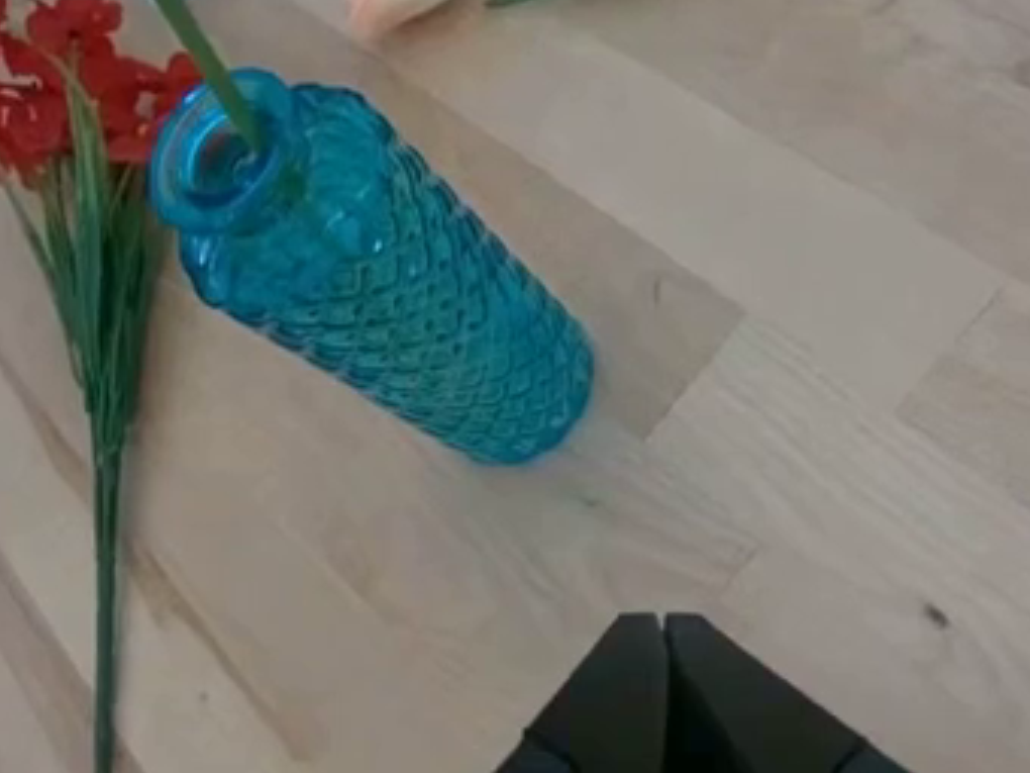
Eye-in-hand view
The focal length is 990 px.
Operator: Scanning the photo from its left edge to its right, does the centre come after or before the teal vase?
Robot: after
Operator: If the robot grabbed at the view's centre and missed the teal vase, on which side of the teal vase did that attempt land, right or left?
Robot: right
